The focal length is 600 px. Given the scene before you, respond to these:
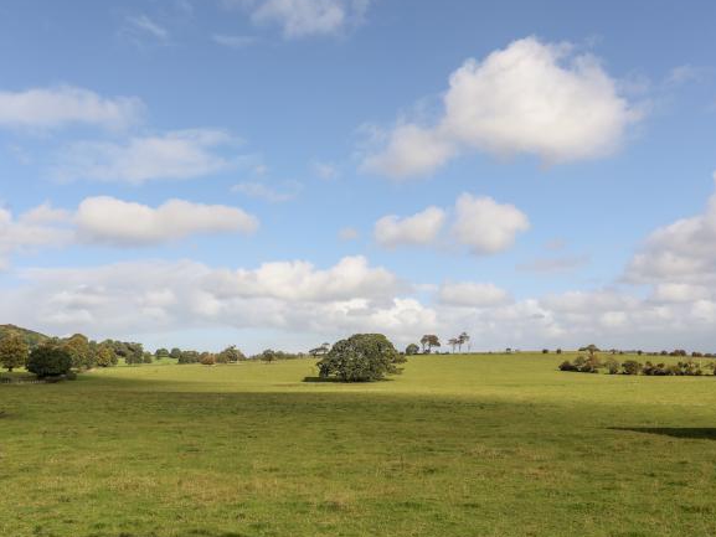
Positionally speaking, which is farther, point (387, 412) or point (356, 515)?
point (387, 412)

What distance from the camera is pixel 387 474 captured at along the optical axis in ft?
97.3

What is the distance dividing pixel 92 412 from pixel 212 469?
40.9m

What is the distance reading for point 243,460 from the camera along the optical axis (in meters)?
33.4

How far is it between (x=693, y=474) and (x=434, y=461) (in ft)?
40.2

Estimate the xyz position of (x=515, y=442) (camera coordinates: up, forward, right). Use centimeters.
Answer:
(-1150, 4063, 1036)

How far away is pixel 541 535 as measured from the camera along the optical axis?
19.8 meters

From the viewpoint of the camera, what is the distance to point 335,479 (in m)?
28.5

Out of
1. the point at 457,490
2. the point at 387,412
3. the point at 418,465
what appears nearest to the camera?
the point at 457,490

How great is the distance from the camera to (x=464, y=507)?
23.1 metres

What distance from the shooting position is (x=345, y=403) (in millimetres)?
77886

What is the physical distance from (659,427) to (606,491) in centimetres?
2814

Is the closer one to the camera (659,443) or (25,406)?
(659,443)

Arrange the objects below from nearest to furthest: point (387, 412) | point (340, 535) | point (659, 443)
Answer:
point (340, 535), point (659, 443), point (387, 412)

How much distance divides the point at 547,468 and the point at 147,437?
2789 centimetres

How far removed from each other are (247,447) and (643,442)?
84.8 feet

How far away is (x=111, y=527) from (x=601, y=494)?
62.5ft

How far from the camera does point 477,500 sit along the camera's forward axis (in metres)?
24.2

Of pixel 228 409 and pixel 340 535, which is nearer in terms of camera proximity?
pixel 340 535

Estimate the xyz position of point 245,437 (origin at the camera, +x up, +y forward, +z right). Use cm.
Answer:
(-1222, 4361, -818)

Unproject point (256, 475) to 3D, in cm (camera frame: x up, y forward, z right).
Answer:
(-1006, 2931, -495)

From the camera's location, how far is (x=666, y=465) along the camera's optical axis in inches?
1264

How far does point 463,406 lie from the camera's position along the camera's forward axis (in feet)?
239
